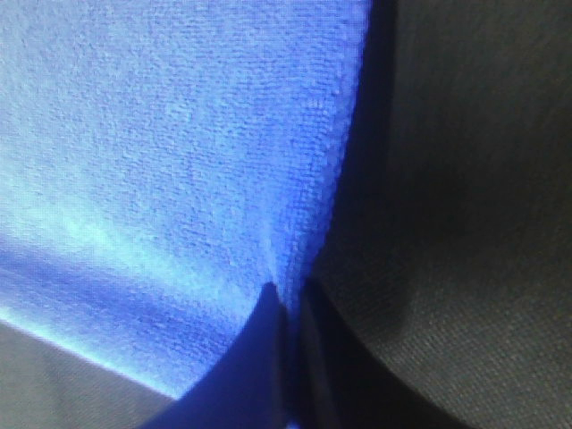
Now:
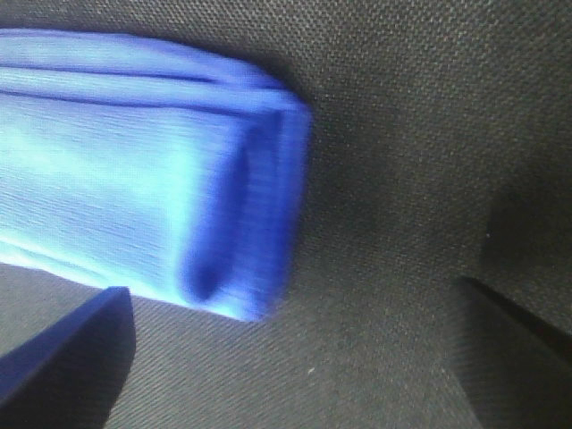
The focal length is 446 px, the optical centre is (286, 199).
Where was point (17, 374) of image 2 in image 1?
on the gripper
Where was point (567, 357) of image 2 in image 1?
on the gripper
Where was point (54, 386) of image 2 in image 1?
on the gripper
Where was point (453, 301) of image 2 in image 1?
on the gripper
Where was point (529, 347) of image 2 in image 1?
on the gripper
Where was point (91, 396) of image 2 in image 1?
on the gripper
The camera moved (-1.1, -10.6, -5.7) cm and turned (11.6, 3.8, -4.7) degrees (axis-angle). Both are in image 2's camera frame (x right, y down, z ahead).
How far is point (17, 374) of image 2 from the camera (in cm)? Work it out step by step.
In image 1: it moves with the camera, so can't triangulate
Depth ~ 7.7 cm
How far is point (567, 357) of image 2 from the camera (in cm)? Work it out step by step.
In image 1: it moves with the camera, so can't triangulate
Depth ~ 7.9 cm
